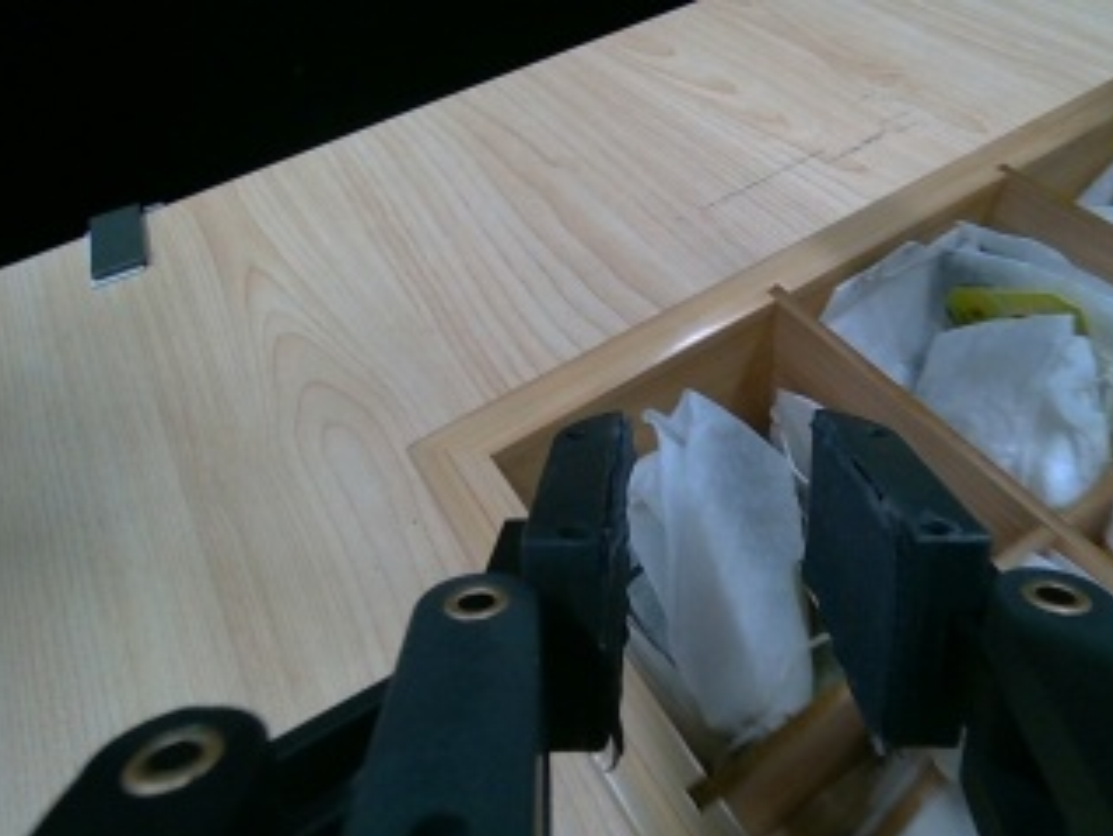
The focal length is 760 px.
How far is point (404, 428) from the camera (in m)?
0.240
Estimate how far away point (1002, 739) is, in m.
0.064
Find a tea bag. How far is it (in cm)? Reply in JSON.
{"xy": [712, 501], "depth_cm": 13.6}
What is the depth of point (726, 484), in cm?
13.8
